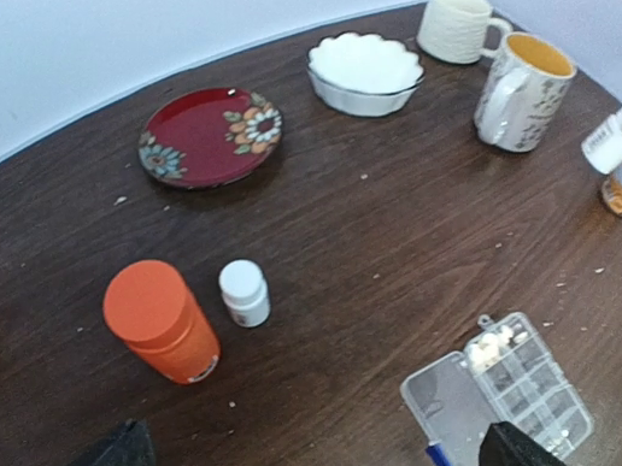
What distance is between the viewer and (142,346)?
211 mm

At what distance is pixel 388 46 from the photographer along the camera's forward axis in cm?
48.1

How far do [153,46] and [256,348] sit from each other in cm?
42.4

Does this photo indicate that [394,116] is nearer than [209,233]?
No

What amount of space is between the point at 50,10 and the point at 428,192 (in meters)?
0.48

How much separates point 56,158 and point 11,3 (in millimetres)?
202

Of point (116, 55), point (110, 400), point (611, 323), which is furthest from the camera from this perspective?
point (116, 55)

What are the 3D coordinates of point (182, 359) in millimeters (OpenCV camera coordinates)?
(-82, 80, 242)

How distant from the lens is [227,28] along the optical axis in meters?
0.53

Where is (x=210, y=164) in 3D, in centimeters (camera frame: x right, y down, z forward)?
(-10.4, -7.1, 40.7)

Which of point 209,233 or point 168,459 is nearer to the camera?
point 168,459

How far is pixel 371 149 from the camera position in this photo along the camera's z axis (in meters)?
0.43

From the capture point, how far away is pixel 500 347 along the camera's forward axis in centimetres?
30.3

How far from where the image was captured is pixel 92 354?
300mm

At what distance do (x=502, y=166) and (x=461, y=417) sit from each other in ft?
0.93

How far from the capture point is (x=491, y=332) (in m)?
0.31

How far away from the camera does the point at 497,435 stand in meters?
0.09

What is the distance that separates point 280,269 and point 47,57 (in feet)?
1.30

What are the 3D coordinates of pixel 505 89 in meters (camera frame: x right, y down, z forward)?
(0.188, -0.140, 0.347)

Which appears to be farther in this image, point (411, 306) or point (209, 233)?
point (209, 233)

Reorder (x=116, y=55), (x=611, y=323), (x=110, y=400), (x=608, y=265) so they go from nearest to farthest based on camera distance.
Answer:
(x=110, y=400)
(x=611, y=323)
(x=608, y=265)
(x=116, y=55)

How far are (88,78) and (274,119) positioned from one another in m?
0.27

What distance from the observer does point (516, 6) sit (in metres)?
0.68
